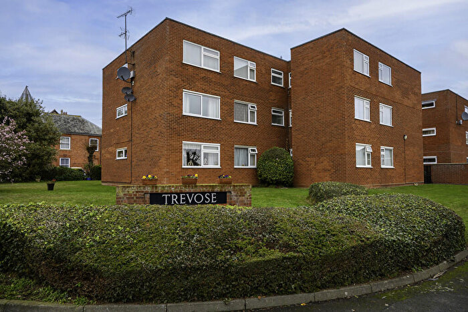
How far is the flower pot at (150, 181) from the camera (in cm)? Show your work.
Opposite edges: (141, 182), (157, 181)
Real span ~ 39.2 cm
Span in the image = sqrt((157 - 141)**2 + (182 - 181)**2) = 16 px
Focal length ~ 310 px
Distance from the camera = focal length * real span / span in the image = 310 * 39.2 / 16 = 759.5 cm
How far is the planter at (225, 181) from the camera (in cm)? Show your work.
Opposite edges: (218, 181), (232, 181)
Real span ~ 37.0 cm
Span in the image = 232 - 218 = 14 px
Distance from the camera = focal length * real span / span in the image = 310 * 37.0 / 14 = 819.3 cm
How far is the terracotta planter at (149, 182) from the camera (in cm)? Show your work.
Opposite edges: (141, 182), (157, 181)
Real span ~ 39.4 cm
Span in the image = sqrt((157 - 141)**2 + (182 - 181)**2) = 16 px
Distance from the camera = focal length * real span / span in the image = 310 * 39.4 / 16 = 763.4 cm
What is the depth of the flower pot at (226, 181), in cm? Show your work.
Opposite edges: (218, 181), (232, 181)
Real span ~ 37.9 cm
Span in the image = 232 - 218 = 14 px
Distance from the camera = focal length * real span / span in the image = 310 * 37.9 / 14 = 839.2 cm
